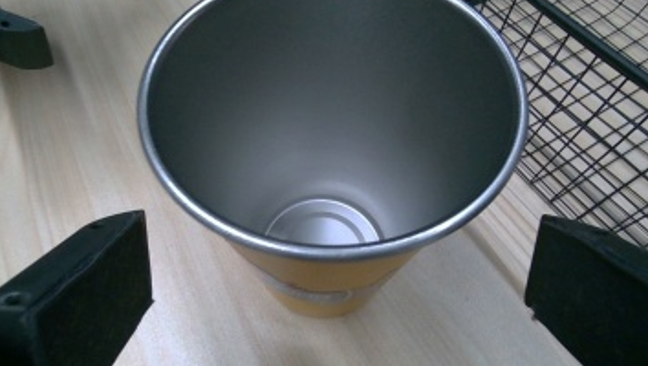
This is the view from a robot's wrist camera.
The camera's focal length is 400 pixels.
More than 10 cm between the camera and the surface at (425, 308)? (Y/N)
Y

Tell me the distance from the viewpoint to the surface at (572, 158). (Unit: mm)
Approximately 214 mm.

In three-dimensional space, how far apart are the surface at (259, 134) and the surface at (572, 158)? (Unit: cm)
roughly 16.6 cm

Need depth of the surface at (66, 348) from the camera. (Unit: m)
Its depth is about 0.058 m.

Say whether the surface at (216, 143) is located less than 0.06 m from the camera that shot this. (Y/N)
N

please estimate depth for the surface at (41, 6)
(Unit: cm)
Around 27.1 cm.

